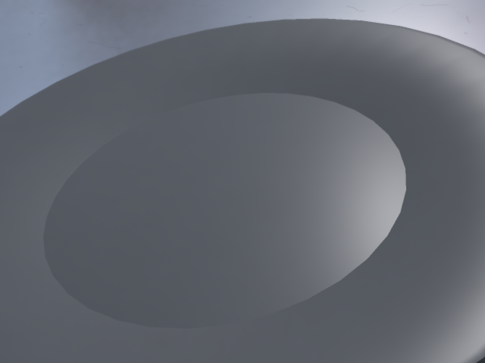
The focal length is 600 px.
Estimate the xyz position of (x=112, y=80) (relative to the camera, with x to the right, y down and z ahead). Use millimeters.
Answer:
(-71, -56, 331)

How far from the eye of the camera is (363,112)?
0.914 feet

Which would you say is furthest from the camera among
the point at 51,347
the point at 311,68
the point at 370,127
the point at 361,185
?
the point at 311,68

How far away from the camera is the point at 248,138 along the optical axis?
280 millimetres

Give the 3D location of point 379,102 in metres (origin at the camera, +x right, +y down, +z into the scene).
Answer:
(0.063, -0.037, 0.278)

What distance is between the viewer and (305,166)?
0.254 metres

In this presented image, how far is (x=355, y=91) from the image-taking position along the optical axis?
290mm

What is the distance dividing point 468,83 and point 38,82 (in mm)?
260

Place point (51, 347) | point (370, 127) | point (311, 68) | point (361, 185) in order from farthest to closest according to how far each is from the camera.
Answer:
point (311, 68)
point (370, 127)
point (361, 185)
point (51, 347)

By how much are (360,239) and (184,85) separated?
0.498 ft

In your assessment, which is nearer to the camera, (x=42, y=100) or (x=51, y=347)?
(x=51, y=347)

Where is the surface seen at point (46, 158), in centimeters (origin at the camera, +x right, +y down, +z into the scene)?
(-9.4, -1.1, 28.9)

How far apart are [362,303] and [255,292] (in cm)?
3.7

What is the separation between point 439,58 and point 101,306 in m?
0.187

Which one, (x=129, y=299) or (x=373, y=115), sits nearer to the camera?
(x=129, y=299)

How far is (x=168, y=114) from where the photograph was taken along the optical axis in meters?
0.311

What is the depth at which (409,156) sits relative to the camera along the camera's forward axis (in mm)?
245

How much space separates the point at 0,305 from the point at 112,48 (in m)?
0.238

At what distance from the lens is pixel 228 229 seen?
0.757ft

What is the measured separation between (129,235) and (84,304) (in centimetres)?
3.6

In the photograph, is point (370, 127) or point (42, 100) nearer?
point (370, 127)

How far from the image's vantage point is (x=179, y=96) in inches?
12.61

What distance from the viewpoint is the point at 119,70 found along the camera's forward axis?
336 mm
